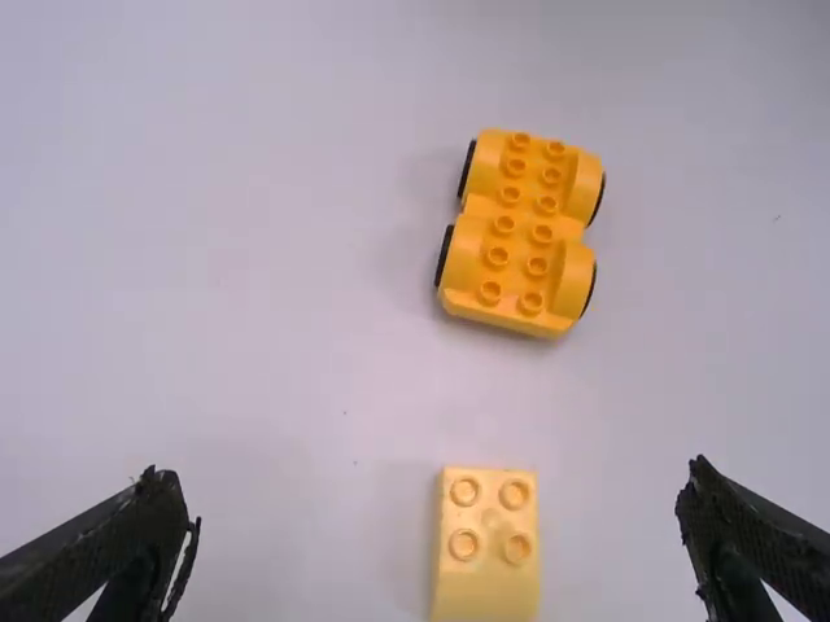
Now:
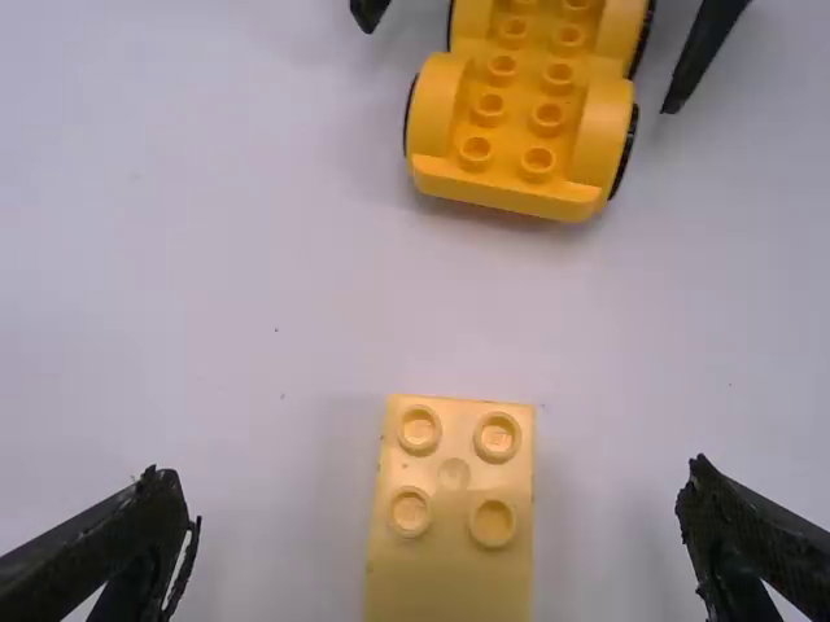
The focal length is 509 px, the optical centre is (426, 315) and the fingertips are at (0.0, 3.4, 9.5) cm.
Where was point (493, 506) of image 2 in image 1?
[517, 538]
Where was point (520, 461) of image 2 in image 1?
[531, 509]
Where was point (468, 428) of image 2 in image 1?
[497, 488]
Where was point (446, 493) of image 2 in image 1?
[487, 532]
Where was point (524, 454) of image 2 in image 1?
[533, 504]
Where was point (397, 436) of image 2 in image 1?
[452, 495]
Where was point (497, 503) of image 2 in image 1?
[520, 537]
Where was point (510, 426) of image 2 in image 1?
[522, 487]
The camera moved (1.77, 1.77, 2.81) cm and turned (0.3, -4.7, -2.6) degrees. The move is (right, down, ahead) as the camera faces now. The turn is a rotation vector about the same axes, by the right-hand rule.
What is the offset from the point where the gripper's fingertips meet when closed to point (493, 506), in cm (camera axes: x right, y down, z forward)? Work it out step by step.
In image 1: (517, 538)
Lens distortion: small
With the camera's turn undone = (517, 538) rotated by (-0.3, 4.7, 2.6) degrees = (551, 550)
Disparity in x = 551 - 493 = 58 px
Pixels from centre = 551 - 426 = 125 px
Depth = (focal length · move right - pixels from centre · move ahead) / disparity = (509 · 1.77 - 125 · 2.81) / 58 = (900.93 - 351.25) / 58 = 549.68 / 58 = 9.5 cm
Right of the camera = (x - centre x) · depth / focal length = (493 - 426) · 9.5 / 509 = 1.3 cm
Down from the camera = (y - centre y) · depth / focal length = (506 - 315) · 9.5 / 509 = 3.6 cm
Offset = (right, down, depth) - fingertips = (1.3, 3.6, 9.5) - (0.0, 3.4, 9.5) = (1.3, 0.2, 0.0) cm
Would closing now pinch that exact spot? yes
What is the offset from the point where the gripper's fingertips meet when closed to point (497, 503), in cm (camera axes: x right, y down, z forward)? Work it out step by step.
In image 1: (520, 537)
Lens distortion: small
With the camera's turn undone = (520, 537) rotated by (-0.3, 4.7, 2.6) degrees = (554, 549)
Disparity in x = 554 - 497 = 57 px
Pixels from centre = 554 - 426 = 128 px
Depth = (focal length · move right - pixels from centre · move ahead) / disparity = (509 · 1.77 - 128 · 2.81) / 57 = (900.93 - 359.68) / 57 = 541.25 / 57 = 9.5 cm
Right of the camera = (x - centre x) · depth / focal length = (497 - 426) · 9.5 / 509 = 1.3 cm
Down from the camera = (y - centre y) · depth / focal length = (503 - 315) · 9.5 / 509 = 3.5 cm
Offset = (right, down, depth) - fingertips = (1.3, 3.5, 9.5) - (0.0, 3.4, 9.5) = (1.3, 0.1, 0.0) cm
Would closing now pinch that exact spot? yes
